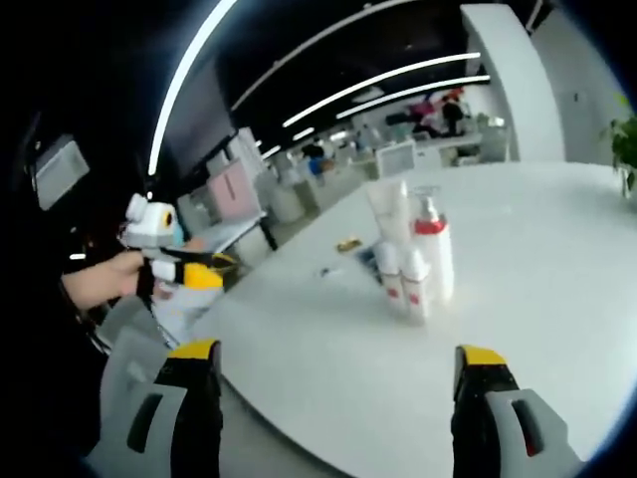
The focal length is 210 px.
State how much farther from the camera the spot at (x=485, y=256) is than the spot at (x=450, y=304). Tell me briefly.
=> Around 4.4 centimetres deeper.
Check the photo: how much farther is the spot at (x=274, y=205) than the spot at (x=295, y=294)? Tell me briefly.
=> by 328.0 centimetres
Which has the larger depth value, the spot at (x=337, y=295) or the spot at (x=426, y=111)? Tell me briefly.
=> The spot at (x=426, y=111).
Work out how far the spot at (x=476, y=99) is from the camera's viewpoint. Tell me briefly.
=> It's about 331.2 centimetres away.
